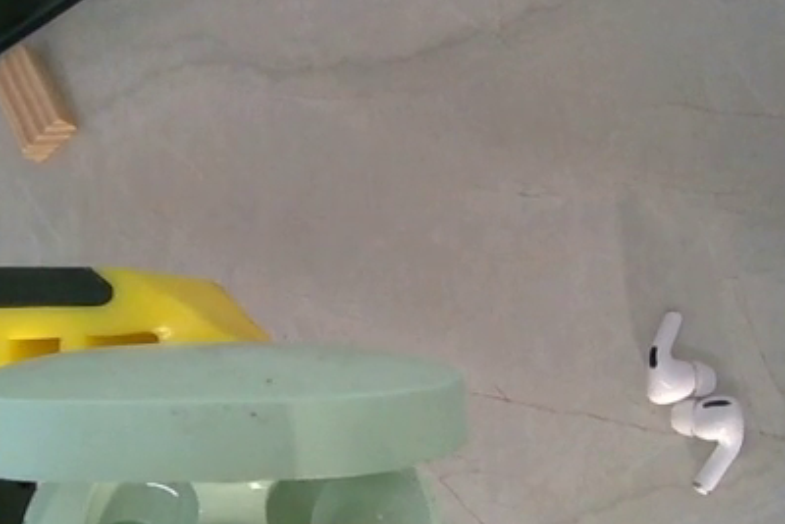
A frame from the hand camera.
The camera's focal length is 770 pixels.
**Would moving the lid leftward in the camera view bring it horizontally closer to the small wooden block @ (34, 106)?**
Yes

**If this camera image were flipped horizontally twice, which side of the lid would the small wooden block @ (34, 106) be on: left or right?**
Left

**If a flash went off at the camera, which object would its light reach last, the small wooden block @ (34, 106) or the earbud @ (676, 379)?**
The small wooden block

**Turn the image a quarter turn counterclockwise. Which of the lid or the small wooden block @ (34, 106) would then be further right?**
The lid

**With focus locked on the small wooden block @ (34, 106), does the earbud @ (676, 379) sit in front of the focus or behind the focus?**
In front of the focus

